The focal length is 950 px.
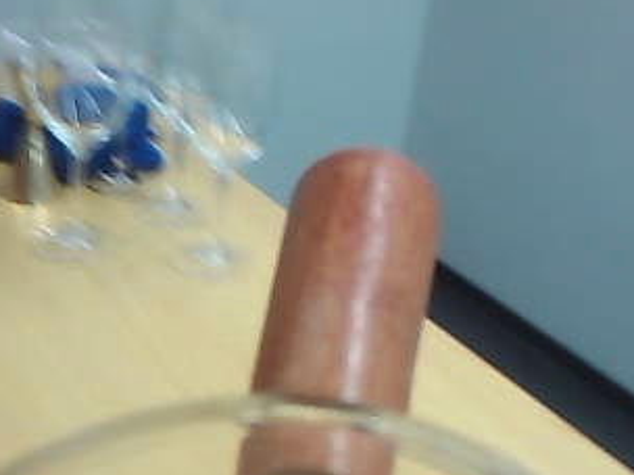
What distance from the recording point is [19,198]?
0.919 meters

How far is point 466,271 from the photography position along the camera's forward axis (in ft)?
8.119

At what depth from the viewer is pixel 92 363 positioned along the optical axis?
684 mm

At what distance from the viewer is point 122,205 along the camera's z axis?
94.2 centimetres

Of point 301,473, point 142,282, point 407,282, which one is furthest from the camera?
point 142,282

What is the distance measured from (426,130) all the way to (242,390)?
6.402 feet

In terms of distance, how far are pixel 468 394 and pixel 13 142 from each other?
54.5 centimetres

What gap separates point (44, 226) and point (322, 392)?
0.823 m

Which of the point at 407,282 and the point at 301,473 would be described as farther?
the point at 407,282

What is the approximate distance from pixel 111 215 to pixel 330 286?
0.842m

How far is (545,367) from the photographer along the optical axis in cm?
226.3

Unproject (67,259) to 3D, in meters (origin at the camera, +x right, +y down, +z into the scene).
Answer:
(-0.210, 0.019, 0.824)

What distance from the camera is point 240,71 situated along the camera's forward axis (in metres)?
0.783

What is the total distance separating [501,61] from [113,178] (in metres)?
1.494

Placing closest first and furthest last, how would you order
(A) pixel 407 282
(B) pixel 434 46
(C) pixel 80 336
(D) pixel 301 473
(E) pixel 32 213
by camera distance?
(D) pixel 301 473, (A) pixel 407 282, (C) pixel 80 336, (E) pixel 32 213, (B) pixel 434 46

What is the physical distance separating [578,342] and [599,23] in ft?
2.372

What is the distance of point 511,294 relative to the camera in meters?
2.349

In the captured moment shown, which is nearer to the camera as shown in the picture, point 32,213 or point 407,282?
point 407,282

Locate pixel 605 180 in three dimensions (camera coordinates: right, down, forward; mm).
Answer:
(628, -126, 2030)

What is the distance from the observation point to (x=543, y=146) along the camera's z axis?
7.156 ft

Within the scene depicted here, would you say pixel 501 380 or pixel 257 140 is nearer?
pixel 501 380

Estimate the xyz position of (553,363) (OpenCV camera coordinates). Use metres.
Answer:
(0.582, 0.310, 2.283)

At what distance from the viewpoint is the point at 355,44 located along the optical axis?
2.407m
